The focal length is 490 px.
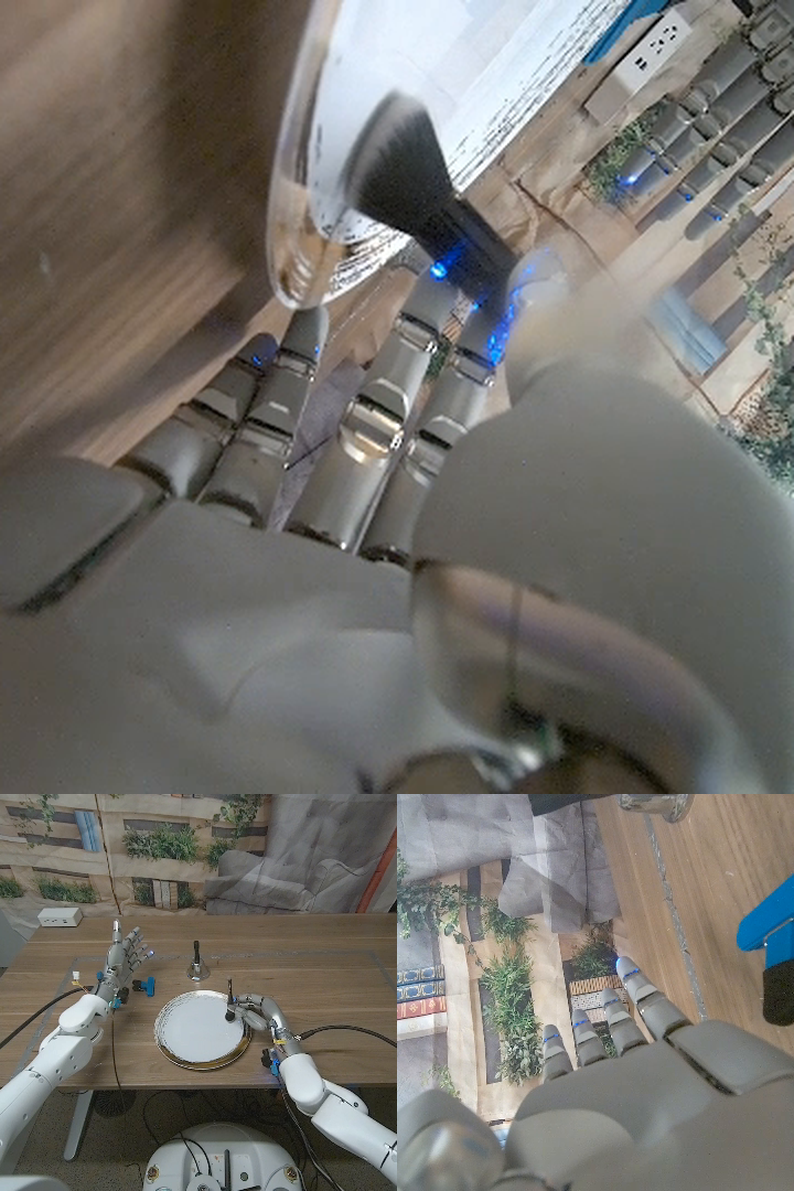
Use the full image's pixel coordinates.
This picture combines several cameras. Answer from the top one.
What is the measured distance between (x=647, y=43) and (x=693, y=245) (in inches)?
10.95

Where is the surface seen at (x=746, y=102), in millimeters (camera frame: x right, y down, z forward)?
(225, -177, 352)

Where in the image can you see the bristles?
[402,175]

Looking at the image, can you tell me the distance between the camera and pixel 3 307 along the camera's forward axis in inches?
2.77

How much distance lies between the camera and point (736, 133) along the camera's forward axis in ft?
1.209

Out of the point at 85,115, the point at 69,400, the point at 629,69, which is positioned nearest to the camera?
the point at 85,115

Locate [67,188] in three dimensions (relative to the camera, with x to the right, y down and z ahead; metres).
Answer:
(-0.047, -0.027, 0.065)

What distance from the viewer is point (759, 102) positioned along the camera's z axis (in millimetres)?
353

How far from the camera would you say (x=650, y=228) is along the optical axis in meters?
0.796

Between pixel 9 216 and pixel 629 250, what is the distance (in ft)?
2.756

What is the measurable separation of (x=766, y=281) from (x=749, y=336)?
0.304 ft

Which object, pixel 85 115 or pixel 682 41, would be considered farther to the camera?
pixel 682 41

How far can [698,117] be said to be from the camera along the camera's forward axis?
36.9 cm

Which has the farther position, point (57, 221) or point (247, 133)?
point (247, 133)

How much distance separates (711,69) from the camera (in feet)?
1.156

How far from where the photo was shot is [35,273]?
0.072 metres

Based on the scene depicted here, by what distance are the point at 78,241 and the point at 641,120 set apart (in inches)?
37.30

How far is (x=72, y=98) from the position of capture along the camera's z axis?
2.21 inches
